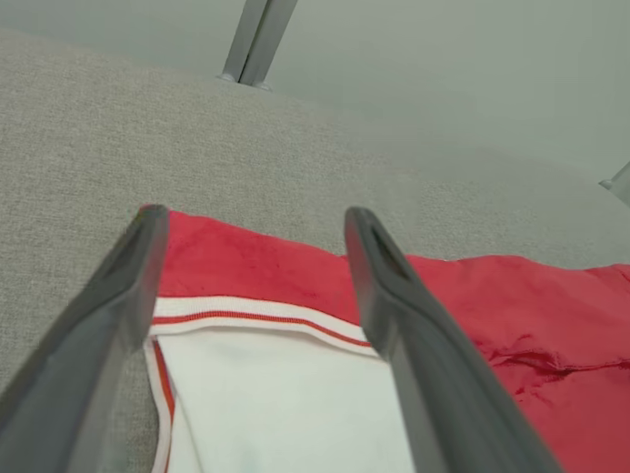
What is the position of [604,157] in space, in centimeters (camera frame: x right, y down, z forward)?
(67.9, -19.1, 114.0)

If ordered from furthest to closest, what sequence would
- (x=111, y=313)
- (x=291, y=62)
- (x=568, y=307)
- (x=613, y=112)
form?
(x=613, y=112) > (x=291, y=62) > (x=568, y=307) > (x=111, y=313)

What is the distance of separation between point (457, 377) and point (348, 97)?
80.2 cm

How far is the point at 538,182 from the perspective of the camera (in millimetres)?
581

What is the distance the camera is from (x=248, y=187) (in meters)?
0.30

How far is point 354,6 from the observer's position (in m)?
0.70

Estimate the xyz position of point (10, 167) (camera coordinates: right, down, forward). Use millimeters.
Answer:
(-169, -38, 221)

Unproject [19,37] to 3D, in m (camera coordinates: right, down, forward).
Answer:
(-0.250, -0.169, 0.326)

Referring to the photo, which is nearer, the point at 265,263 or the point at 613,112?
the point at 265,263

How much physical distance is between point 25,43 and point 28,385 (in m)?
0.38

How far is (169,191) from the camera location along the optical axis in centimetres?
26.4

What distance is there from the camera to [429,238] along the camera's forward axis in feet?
1.17

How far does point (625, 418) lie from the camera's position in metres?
0.31

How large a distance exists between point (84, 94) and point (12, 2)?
16.33 inches

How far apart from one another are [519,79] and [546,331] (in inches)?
28.92

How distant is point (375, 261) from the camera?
0.09 metres

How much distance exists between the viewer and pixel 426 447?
6.9 cm

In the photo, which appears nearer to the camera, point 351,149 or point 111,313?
point 111,313

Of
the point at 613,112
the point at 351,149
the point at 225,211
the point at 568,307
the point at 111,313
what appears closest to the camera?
the point at 111,313

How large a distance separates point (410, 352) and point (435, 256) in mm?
276

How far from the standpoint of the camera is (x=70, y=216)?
0.719 feet

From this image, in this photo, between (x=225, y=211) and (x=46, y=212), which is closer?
(x=46, y=212)

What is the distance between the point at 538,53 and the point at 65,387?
993 mm
